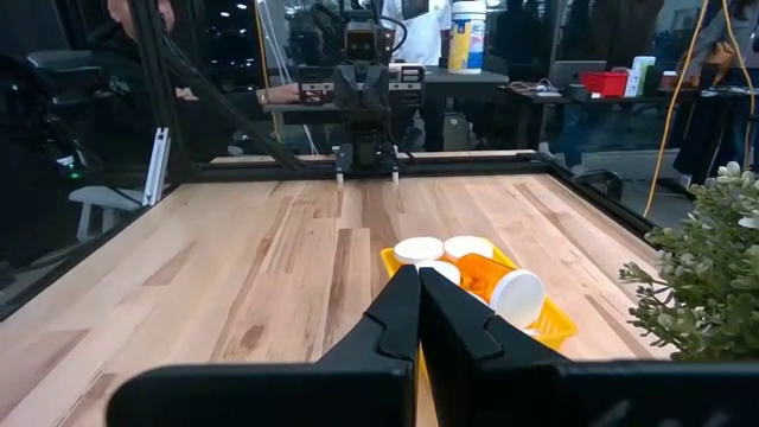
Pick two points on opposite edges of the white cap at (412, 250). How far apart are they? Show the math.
True size ≈ 4.4 cm
Edges: (394, 250), (442, 250)
Apparent size = 442 − 394 = 48 px
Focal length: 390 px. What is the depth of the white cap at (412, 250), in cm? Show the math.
Depth = focal length × true size ÷ apparent size = 390 × 4.4 ÷ 48 = 35.8 cm
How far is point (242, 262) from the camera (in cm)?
47.1
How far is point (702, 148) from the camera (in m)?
2.552
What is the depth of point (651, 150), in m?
3.070
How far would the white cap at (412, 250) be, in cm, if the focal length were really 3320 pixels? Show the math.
Depth = focal length × true size ÷ apparent size = 3320 × 4.4 ÷ 48 = 304.3 cm
